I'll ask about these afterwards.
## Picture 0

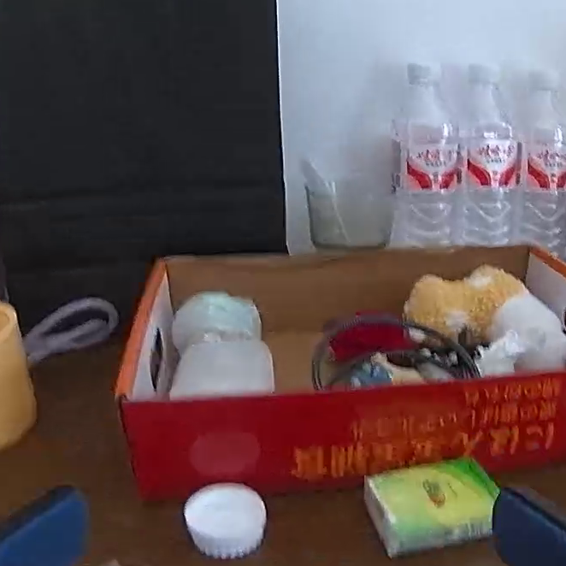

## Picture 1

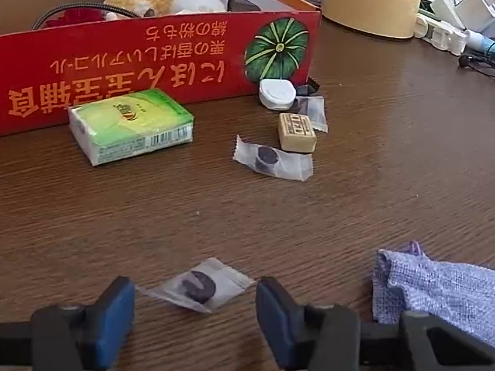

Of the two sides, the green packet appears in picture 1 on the left.
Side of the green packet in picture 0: right.
